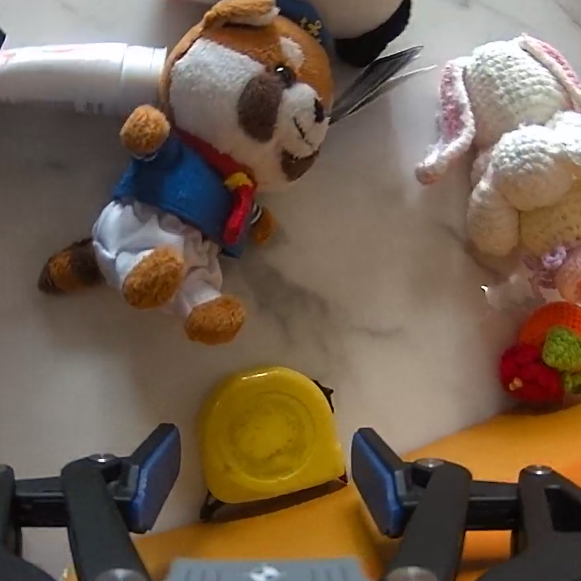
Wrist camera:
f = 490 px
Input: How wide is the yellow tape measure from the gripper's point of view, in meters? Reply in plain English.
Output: The yellow tape measure measures 0.047m across.
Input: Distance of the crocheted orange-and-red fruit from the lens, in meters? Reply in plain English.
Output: Looking through the camera, the crocheted orange-and-red fruit is about 0.171m away.
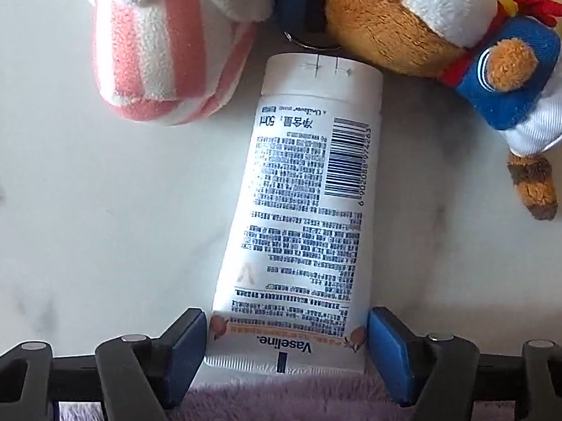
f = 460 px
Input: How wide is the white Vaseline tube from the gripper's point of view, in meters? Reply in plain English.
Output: The white Vaseline tube measures 0.040m across.
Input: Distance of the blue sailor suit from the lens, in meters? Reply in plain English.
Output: Looking through the camera, the blue sailor suit is about 0.125m away.
